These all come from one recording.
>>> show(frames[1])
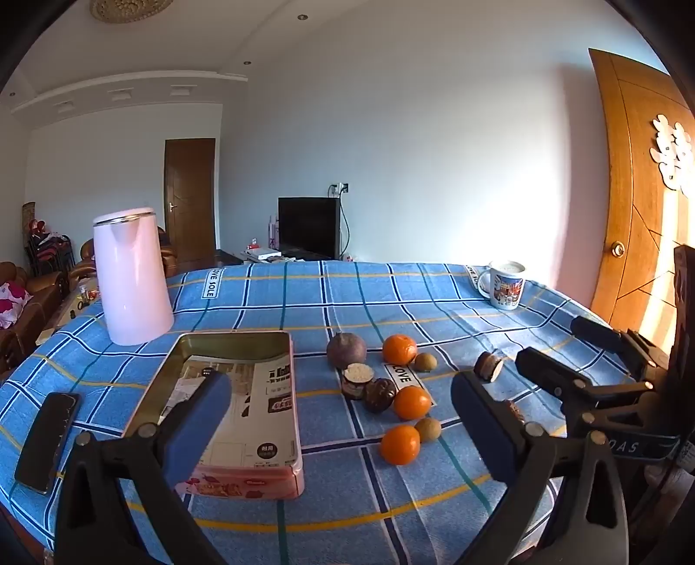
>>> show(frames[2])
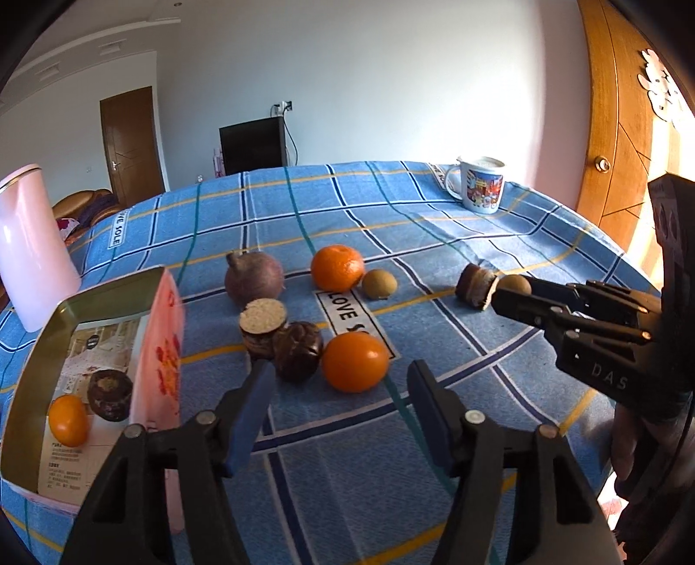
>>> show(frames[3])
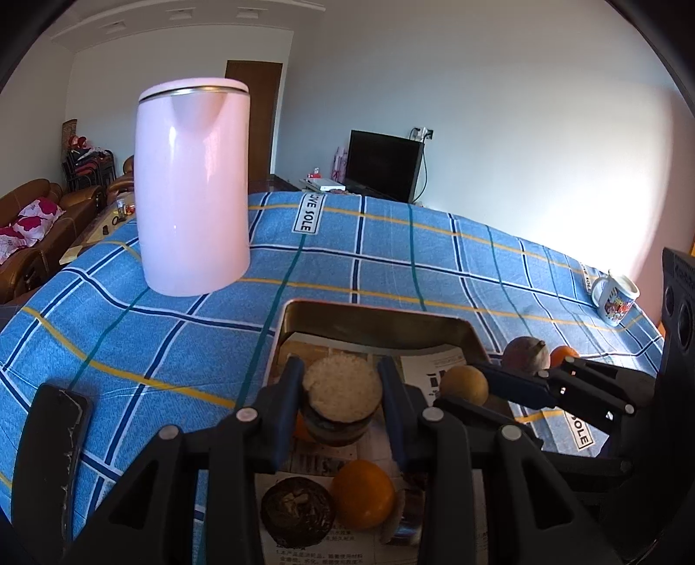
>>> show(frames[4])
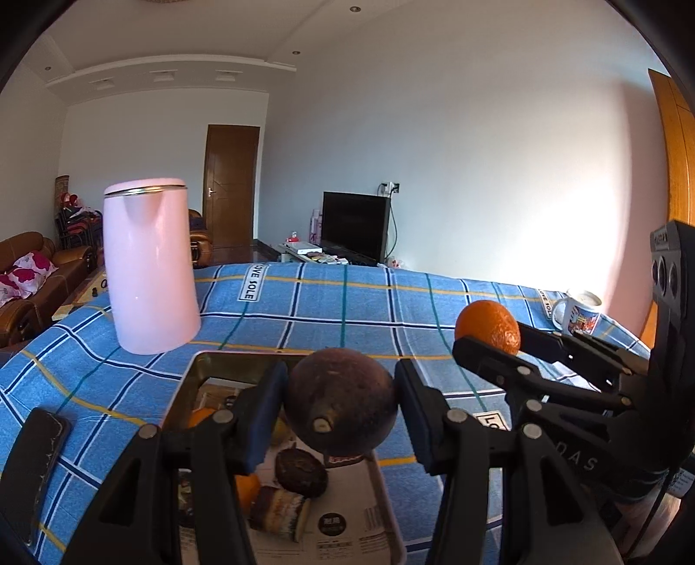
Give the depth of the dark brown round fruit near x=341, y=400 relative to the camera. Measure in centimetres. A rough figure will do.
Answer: Looks like 9 centimetres.
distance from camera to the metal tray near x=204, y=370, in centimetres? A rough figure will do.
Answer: About 24 centimetres from the camera.
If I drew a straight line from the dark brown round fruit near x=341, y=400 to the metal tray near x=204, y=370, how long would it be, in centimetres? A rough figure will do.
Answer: It comes to 20 centimetres.
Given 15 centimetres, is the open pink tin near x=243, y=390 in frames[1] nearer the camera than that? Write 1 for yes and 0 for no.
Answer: 0
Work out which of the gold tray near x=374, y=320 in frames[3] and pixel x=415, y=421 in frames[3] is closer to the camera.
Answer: Pixel x=415, y=421 in frames[3].
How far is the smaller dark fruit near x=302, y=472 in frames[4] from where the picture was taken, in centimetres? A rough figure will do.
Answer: About 15 centimetres.
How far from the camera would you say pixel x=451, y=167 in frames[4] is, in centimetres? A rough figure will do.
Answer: Roughly 131 centimetres from the viewpoint.
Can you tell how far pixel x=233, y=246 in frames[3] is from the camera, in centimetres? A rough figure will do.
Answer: I'd say 27 centimetres.
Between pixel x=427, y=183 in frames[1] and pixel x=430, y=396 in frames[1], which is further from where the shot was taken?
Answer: Pixel x=427, y=183 in frames[1] is further.
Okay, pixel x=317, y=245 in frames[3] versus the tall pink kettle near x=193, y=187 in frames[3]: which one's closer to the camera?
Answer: The tall pink kettle near x=193, y=187 in frames[3], it seems.
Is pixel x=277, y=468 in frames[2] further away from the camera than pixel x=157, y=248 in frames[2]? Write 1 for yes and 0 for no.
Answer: 0
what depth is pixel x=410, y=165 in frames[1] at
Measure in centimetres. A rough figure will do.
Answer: 140 centimetres.
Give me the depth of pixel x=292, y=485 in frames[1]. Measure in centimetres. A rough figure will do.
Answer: About 15 centimetres from the camera.
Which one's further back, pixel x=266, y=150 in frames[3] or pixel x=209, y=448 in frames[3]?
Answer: Pixel x=266, y=150 in frames[3] is farther.
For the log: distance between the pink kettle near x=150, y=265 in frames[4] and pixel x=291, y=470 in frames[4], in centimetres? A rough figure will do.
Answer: That's roughly 27 centimetres.
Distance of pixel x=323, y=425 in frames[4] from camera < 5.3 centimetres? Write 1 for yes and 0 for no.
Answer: 0
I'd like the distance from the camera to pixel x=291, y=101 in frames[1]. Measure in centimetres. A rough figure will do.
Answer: Close to 205 centimetres.
